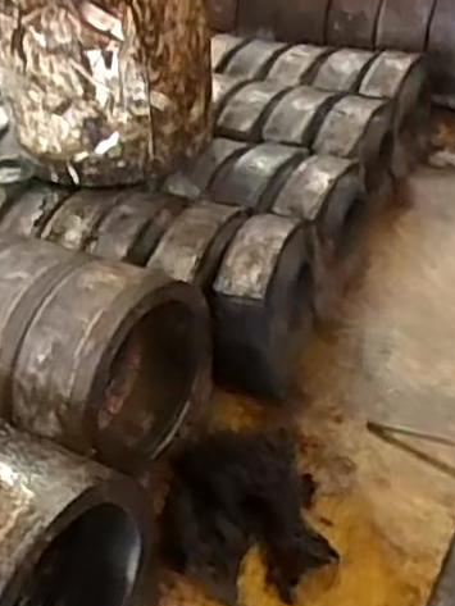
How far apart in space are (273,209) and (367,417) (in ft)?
0.927

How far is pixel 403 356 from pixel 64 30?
1.848 ft

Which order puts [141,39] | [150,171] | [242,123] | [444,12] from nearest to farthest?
[141,39] → [150,171] → [242,123] → [444,12]

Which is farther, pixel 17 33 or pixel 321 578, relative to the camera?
pixel 17 33

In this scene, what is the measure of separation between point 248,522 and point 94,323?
26.0 cm

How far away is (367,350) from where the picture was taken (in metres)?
1.129

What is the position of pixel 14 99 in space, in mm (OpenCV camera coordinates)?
(-266, -255, 1083)

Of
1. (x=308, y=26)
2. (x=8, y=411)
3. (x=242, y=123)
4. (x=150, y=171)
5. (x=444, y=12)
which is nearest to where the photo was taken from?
(x=8, y=411)

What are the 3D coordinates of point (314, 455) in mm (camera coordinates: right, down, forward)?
(97, 170, 1008)

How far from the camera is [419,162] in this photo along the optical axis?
1514 millimetres

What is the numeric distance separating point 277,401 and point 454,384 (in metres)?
0.211

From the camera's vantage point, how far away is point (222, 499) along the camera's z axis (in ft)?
2.989

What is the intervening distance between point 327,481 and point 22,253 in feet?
1.348

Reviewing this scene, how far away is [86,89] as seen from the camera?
1.036 m

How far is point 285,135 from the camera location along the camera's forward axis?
50.35 inches

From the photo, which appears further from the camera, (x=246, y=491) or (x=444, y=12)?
(x=444, y=12)

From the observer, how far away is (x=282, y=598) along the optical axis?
34.00 inches

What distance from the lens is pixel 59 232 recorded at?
1078mm

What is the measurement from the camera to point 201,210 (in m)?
1.096

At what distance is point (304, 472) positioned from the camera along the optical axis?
0.987 meters

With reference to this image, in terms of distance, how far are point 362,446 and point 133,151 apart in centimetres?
45.1

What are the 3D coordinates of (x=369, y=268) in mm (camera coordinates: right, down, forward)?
(201, -50, 1268)

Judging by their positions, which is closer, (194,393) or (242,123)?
(194,393)
